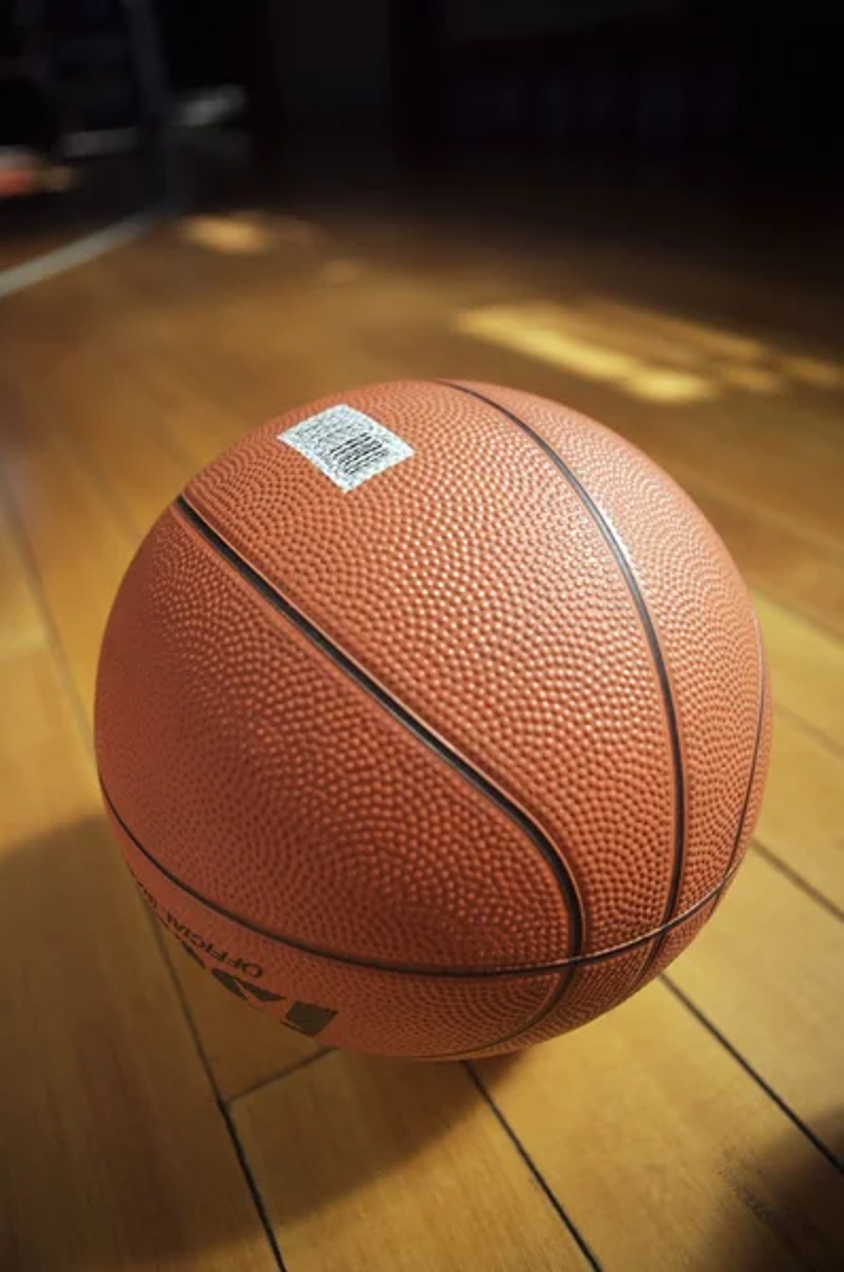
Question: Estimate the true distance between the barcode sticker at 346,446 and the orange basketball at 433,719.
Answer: 4.6 inches.

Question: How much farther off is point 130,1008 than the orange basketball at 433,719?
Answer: 6.3 inches.

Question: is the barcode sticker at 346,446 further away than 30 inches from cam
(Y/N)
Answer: N.

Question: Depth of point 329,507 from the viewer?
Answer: 18.7 inches.

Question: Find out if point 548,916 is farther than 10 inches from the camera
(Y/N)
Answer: Y.

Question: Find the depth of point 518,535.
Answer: 18.4 inches.

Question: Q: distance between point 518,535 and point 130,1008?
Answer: 11.6 inches.

